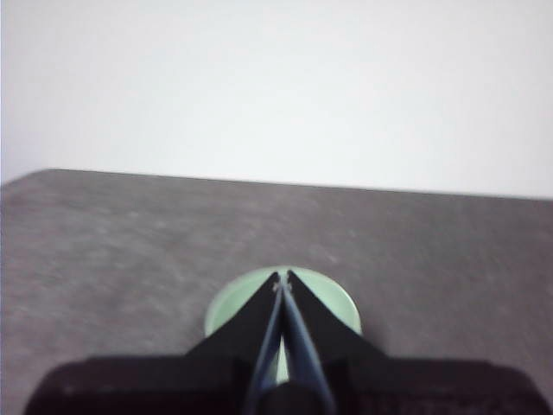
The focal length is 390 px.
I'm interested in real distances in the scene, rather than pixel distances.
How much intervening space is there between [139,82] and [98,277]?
0.445 m

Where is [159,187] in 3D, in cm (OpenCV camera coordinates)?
(-27.7, -4.3, 87.1)

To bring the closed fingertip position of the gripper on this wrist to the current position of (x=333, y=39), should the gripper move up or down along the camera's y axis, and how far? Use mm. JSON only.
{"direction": "up", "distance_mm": 319}

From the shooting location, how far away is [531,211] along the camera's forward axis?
671 mm

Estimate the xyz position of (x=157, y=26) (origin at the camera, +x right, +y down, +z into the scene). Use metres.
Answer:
(-0.243, -0.349, 0.759)

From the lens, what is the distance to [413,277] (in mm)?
529

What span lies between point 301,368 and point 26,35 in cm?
101.0

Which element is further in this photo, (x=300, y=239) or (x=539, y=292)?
(x=300, y=239)

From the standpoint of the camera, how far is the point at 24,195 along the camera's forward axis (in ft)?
2.863

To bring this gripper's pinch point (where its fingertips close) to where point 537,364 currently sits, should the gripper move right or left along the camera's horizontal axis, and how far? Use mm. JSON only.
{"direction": "right", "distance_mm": 255}

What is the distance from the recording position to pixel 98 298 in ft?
1.734

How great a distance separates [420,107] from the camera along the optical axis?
700mm

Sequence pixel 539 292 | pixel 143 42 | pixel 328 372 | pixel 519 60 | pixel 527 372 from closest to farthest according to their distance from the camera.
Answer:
pixel 328 372, pixel 527 372, pixel 539 292, pixel 519 60, pixel 143 42

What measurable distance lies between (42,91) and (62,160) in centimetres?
17.3

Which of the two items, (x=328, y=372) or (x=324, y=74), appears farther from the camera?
(x=324, y=74)

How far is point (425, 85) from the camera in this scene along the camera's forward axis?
0.681 metres

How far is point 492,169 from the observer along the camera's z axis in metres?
0.718

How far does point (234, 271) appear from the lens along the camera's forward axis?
1.868ft

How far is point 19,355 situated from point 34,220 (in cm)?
38.7

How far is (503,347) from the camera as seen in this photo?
41.4 cm

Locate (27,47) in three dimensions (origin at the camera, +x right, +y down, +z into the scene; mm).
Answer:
(-557, -347, 847)

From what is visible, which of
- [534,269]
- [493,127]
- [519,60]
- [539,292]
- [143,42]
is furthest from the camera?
[143,42]

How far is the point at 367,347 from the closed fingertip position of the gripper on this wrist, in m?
0.052

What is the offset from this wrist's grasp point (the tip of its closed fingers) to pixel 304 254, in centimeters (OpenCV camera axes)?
(3.2, 4.8, 46.1)

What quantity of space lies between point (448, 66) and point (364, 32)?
0.499 ft

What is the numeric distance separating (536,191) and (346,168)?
346mm
